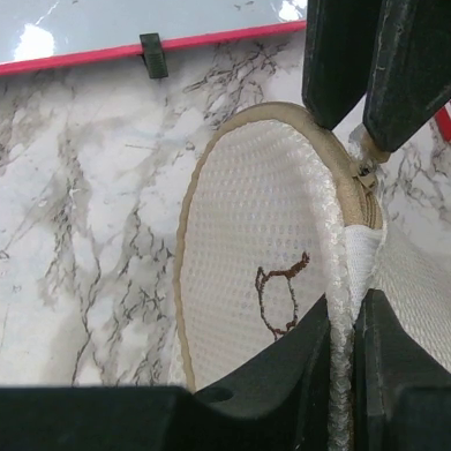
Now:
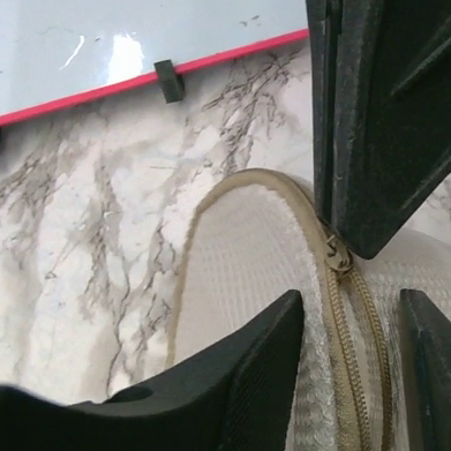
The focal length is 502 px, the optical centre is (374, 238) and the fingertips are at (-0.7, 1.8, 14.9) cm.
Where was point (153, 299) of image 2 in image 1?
[129, 285]
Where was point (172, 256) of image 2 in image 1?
[150, 240]
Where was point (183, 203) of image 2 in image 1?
[163, 185]
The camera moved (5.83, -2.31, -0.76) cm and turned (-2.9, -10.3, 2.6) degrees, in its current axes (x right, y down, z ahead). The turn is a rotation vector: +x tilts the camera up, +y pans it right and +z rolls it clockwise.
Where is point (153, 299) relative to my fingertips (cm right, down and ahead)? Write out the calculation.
Same point in image 1: (129, 285)
Lens distortion: small
Corrected for the turn = (129, 285) rotated by (2.9, 10.3, -2.6) degrees = (235, 265)
Disparity in x = 235 - 153 = 82 px
Pixels from centre = 235 - 374 = -139 px
Depth = (focal length * move right - pixels from centre * move ahead) / disparity = (502 * 5.83 - (-139) * (-0.76)) / 82 = (2926.66 - 105.64) / 82 = 2821.02 / 82 = 34.4 cm
Right of the camera ≈ -15.3 cm
Down from the camera ≈ 4.2 cm
Offset = (right, down, depth) - fingertips = (-15.3, 4.2, 34.4) - (-0.7, 1.8, 14.9) = (-14.6, 2.4, 19.5) cm
If I closed now, would that point be between the fingertips? no
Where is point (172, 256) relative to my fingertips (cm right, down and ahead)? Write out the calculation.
Same point in image 1: (150, 240)
Lens distortion: small
Corrected for the turn = (150, 240) rotated by (2.9, 10.3, -2.6) degrees = (251, 223)
Disparity in x = 251 - 172 = 79 px
Pixels from centre = 251 - 374 = -123 px
Depth = (focal length * move right - pixels from centre * move ahead) / disparity = (502 * 5.83 - (-123) * (-0.76)) / 79 = (2926.66 - 93.48) / 79 = 2833.18 / 79 = 35.9 cm
Right of the camera ≈ -14.6 cm
Down from the camera ≈ 1.3 cm
Offset = (right, down, depth) - fingertips = (-14.6, 1.3, 35.9) - (-0.7, 1.8, 14.9) = (-13.9, -0.5, 21.0) cm
If I closed now, would that point be between the fingertips? no
